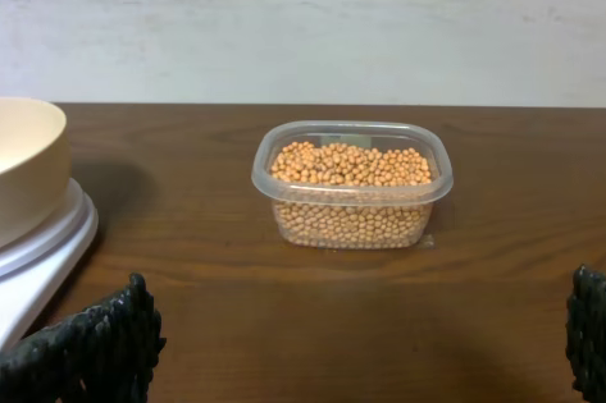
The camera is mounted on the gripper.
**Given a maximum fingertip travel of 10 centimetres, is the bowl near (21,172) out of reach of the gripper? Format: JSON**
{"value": true}

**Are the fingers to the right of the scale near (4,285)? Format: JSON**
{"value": true}

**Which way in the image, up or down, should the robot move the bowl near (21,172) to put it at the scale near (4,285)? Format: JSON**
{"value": "down"}

